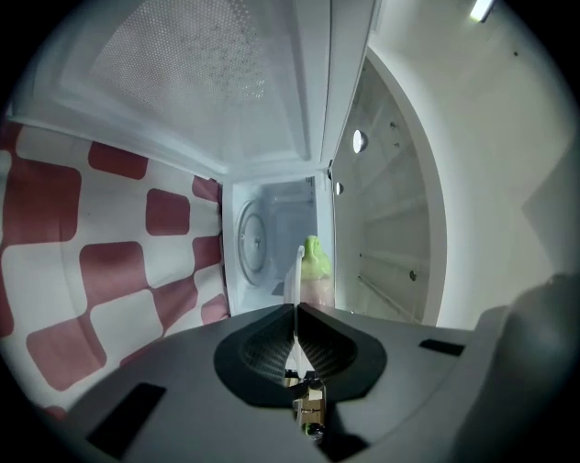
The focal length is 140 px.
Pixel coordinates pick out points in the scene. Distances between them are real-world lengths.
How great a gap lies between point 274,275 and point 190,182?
0.41 metres

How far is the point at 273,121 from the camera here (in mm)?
131

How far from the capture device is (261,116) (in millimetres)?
123

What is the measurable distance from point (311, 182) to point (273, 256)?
327 mm

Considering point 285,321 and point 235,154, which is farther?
point 235,154

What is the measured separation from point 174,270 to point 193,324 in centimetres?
10.8

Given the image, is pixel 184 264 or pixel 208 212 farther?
pixel 208 212

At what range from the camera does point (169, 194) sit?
0.576 ft

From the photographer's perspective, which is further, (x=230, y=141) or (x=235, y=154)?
(x=235, y=154)

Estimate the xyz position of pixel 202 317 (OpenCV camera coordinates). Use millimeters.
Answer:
(-173, 169, 218)

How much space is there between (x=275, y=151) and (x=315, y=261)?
175 millimetres

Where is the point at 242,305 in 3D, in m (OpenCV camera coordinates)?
(-0.108, 0.170, 0.285)

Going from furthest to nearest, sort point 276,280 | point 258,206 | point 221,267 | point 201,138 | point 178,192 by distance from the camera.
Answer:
point 276,280, point 258,206, point 221,267, point 178,192, point 201,138

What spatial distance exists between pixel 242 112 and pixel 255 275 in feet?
1.21

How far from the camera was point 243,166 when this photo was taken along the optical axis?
0.23 meters

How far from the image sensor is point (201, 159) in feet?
0.58

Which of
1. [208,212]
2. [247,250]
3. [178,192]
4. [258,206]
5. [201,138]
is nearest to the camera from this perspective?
[201,138]

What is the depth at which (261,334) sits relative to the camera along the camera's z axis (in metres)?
0.06

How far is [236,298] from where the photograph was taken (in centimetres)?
28.5

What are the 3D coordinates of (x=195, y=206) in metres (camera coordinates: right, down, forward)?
(-0.180, -0.048, 0.234)

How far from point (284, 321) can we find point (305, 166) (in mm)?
236

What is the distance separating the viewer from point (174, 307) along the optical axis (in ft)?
0.54

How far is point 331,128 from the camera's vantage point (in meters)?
0.13
